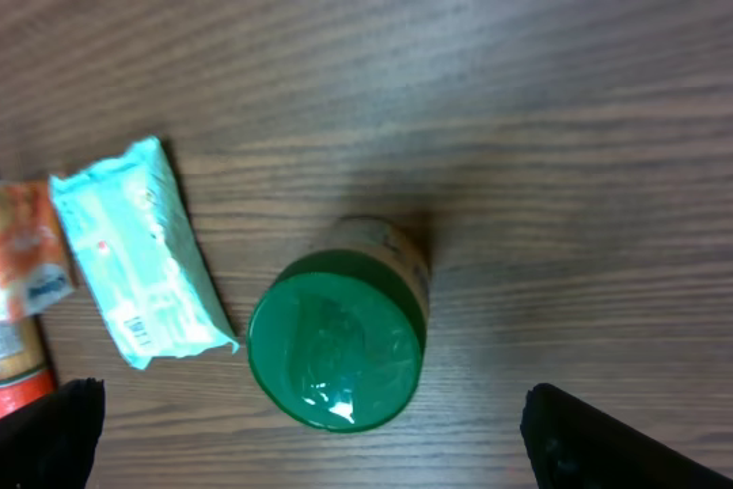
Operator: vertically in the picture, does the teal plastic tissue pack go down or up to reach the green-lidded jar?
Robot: Down.
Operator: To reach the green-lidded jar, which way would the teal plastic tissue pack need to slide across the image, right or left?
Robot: Right.
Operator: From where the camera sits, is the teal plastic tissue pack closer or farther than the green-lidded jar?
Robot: Farther.
